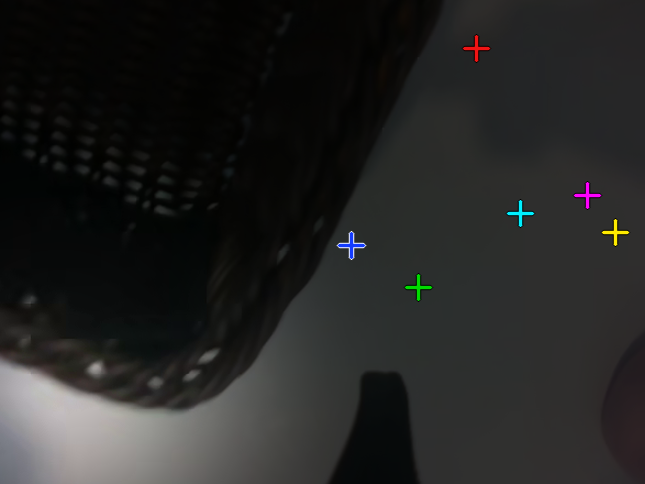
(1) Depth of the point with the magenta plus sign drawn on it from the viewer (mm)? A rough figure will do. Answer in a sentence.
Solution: In camera coordinates, the point with the magenta plus sign drawn on it has a depth of 241 mm.
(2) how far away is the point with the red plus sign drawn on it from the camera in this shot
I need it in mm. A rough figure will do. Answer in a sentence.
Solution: The distance from the camera to the point with the red plus sign drawn on it is 236 mm.
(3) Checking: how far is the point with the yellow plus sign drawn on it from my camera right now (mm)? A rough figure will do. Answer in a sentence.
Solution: The distance from the camera to the point with the yellow plus sign drawn on it comes out to 241 mm.
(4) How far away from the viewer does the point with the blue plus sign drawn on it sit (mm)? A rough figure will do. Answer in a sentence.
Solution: The z-distance from the camera to the point with the blue plus sign drawn on it is 252 mm.
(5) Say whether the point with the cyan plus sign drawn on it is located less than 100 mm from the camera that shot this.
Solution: No
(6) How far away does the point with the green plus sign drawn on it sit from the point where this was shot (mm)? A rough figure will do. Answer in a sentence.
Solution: The z-distance from the camera to the point with the green plus sign drawn on it is 252 mm.
